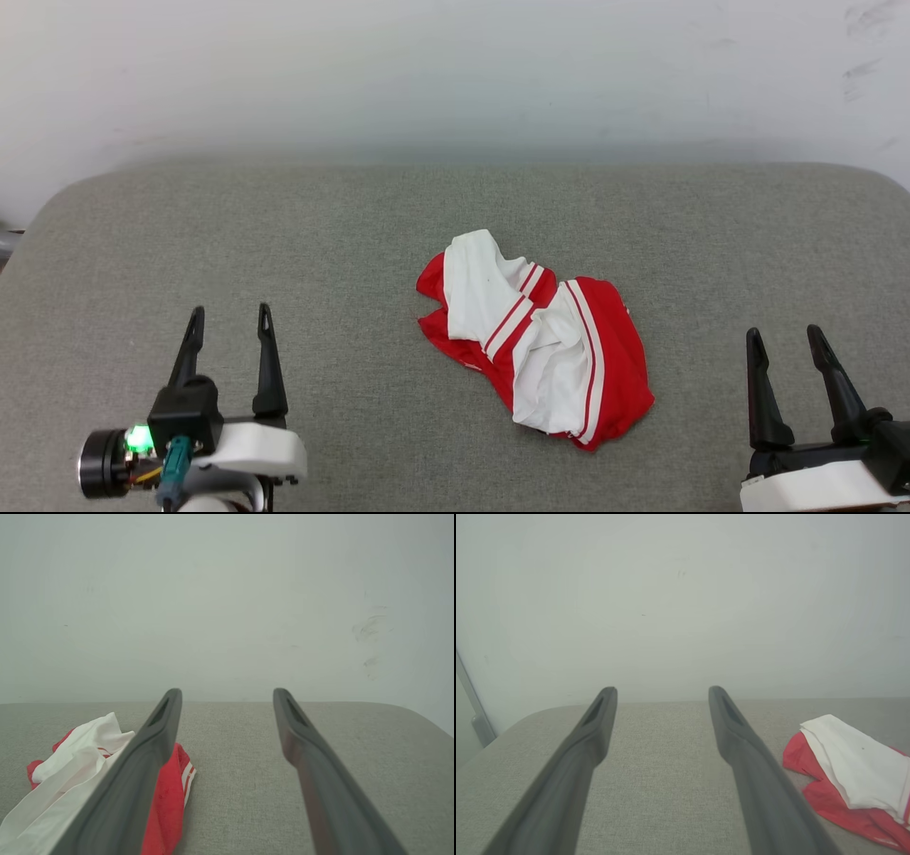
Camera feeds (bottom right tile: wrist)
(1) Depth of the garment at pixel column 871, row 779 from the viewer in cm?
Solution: It's 23.2 centimetres away.
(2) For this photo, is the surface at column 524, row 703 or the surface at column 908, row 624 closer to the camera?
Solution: The surface at column 908, row 624, I think.
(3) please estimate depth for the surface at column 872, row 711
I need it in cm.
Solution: That's 41.1 centimetres.
